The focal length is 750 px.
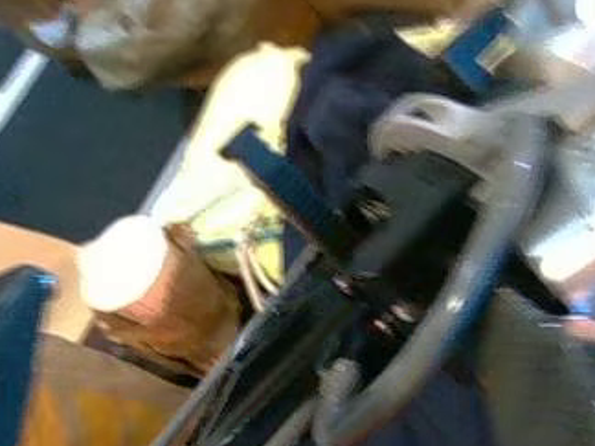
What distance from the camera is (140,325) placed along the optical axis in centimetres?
67.7

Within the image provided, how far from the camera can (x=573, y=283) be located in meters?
0.131

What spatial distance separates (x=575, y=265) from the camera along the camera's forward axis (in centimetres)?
13.0

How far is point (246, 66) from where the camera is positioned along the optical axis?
920 millimetres

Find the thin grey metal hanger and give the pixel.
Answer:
[450, 309]

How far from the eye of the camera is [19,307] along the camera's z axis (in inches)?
3.61

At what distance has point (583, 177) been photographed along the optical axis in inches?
5.35

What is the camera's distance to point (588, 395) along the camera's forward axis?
0.087m
